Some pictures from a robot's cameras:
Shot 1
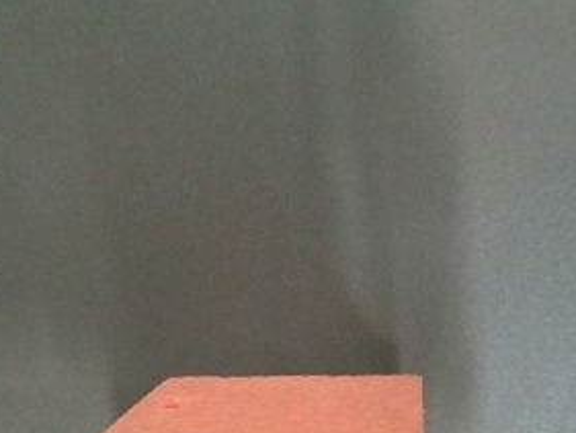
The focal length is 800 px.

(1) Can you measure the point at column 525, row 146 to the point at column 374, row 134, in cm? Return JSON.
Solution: {"result_cm": 3.8}
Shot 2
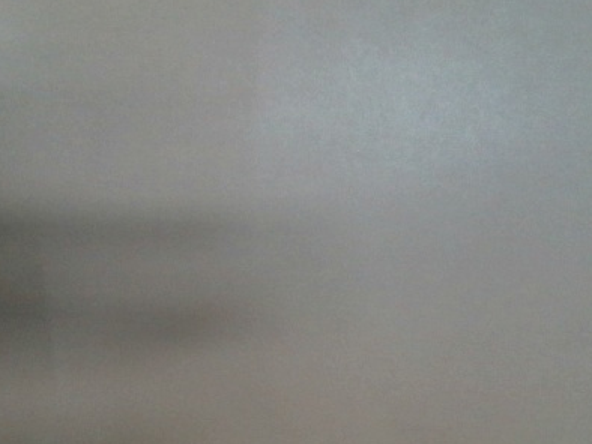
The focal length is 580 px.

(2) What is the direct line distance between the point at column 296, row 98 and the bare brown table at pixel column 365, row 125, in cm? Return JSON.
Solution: {"result_cm": 6.8}
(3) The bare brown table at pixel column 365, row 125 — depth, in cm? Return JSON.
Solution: {"result_cm": 54.4}
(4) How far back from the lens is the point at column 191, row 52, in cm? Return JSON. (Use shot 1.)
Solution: {"result_cm": 21.3}
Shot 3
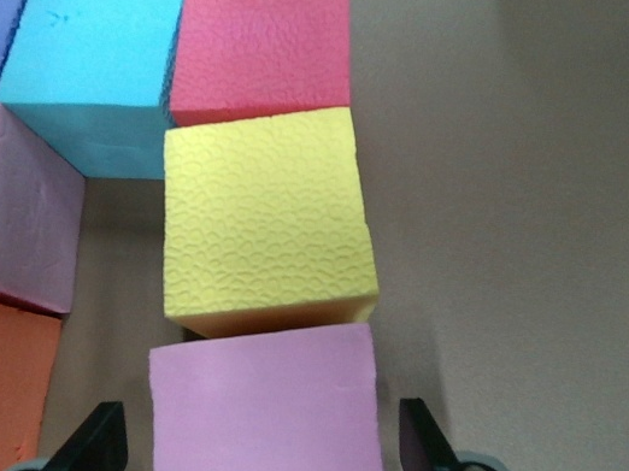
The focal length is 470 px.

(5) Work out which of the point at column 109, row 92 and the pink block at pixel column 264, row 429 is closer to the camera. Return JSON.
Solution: {"result": "pink block at pixel column 264, row 429"}
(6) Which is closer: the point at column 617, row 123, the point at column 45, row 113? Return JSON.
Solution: {"result": "point at column 45, row 113"}
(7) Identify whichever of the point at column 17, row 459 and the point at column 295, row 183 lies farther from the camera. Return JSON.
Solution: {"result": "point at column 17, row 459"}
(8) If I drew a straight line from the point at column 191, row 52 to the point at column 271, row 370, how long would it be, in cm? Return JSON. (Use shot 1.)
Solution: {"result_cm": 8.6}
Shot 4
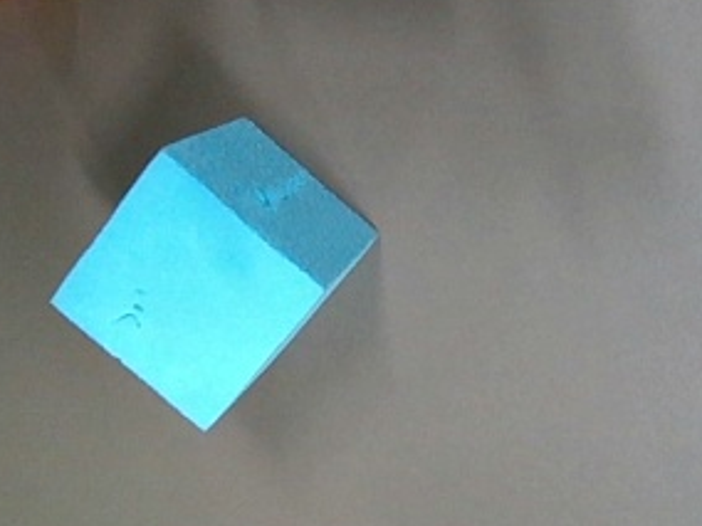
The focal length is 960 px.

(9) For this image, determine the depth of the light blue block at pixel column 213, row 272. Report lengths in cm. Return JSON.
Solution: {"result_cm": 27.1}
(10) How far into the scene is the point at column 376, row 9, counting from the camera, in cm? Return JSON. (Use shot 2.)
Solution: {"result_cm": 53.3}
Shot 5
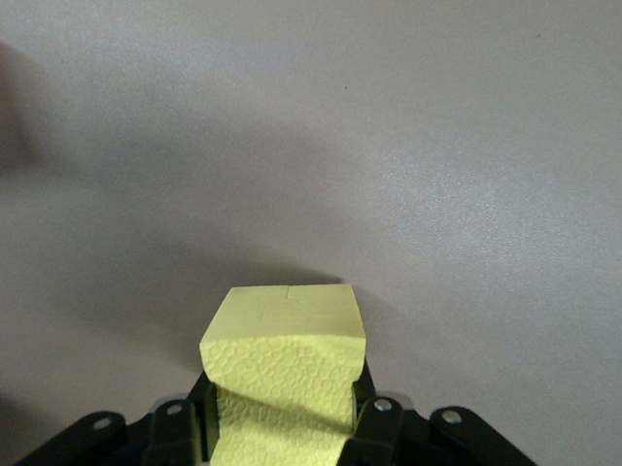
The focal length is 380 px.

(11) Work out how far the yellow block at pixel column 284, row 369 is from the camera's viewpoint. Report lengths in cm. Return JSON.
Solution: {"result_cm": 12.6}
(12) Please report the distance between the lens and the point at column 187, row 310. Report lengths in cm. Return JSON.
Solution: {"result_cm": 20.0}
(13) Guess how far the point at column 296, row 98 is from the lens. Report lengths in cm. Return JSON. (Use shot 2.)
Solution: {"result_cm": 54.1}
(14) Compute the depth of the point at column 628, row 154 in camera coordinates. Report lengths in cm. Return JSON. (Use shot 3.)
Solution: {"result_cm": 20.5}
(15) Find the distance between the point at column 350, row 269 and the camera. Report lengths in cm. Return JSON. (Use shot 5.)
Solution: {"result_cm": 19.5}
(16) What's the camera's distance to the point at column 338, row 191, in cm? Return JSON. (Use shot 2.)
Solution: {"result_cm": 55.1}
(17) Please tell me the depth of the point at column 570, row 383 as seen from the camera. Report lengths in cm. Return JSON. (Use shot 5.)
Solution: {"result_cm": 20.0}
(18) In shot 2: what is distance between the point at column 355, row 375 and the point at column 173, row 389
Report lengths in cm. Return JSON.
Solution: {"result_cm": 18.3}
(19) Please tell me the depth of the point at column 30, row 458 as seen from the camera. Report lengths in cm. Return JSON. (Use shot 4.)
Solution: {"result_cm": 38.5}
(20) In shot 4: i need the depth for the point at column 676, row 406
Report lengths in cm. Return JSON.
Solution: {"result_cm": 30.4}
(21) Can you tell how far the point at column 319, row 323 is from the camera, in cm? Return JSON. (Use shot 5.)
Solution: {"result_cm": 13.4}
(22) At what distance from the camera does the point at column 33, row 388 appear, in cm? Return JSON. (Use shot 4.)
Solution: {"result_cm": 37.6}
